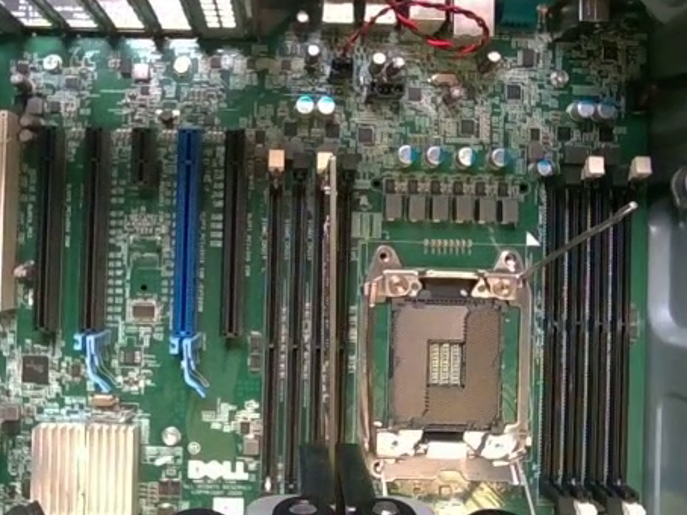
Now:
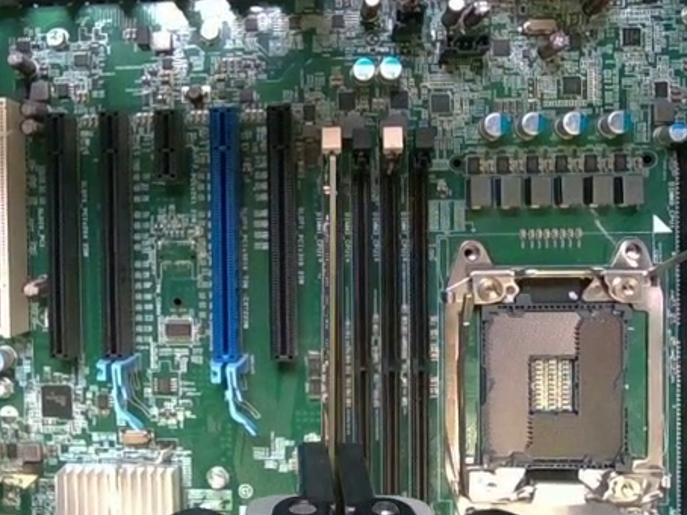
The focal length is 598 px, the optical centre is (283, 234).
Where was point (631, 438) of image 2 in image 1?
[504, 407]
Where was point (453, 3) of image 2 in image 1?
[376, 58]
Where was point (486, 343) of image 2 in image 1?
[394, 328]
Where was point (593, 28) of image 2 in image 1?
[485, 83]
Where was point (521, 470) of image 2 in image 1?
[419, 432]
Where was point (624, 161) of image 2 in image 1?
[505, 188]
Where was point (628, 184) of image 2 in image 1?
[507, 206]
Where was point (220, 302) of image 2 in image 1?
[180, 288]
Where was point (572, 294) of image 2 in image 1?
[463, 291]
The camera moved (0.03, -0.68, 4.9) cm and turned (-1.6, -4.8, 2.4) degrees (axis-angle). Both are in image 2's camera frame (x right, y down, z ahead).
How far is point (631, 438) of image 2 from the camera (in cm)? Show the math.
In image 1: (504, 407)
Lens distortion: small
Corrected for the turn = (504, 407) rotated by (1.6, 4.8, -2.4) degrees = (568, 384)
Parallax in x = 568 - 631 = -63 px
Pixels from centre = 568 - 283 = 285 px
Depth = (focal length * move right - pixels from centre * move ahead) / parallax = (598 * 0.03 - 285 * 4.9) / (-63) = (17.94 - 1396.5) / (-63) = -1378.56 / (-63) = 21.9 cm
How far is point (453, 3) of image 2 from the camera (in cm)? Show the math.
In image 1: (376, 58)
Lens distortion: small
Corrected for the turn = (376, 58) rotated by (1.6, 4.8, -2.4) degrees = (421, 32)
Parallax in x = 421 - 453 = -32 px
Pixels from centre = 421 - 283 = 138 px
Depth = (focal length * move right - pixels from centre * move ahead) / parallax = (598 * 0.03 - 138 * 4.9) / (-32) = (17.94 - 676.2) / (-32) = -658.26 / (-32) = 20.6 cm
